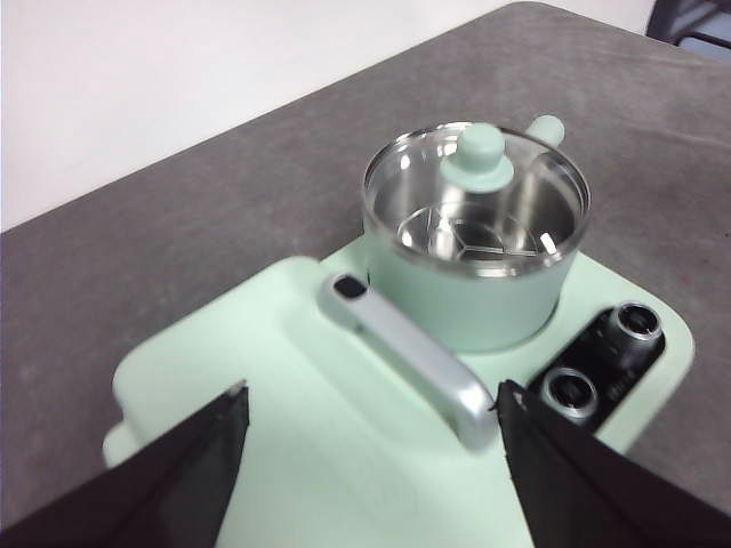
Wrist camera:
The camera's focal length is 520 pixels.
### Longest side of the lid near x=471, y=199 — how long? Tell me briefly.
Roughly 154 mm.

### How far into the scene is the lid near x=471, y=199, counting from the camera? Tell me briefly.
Maybe 355 mm.

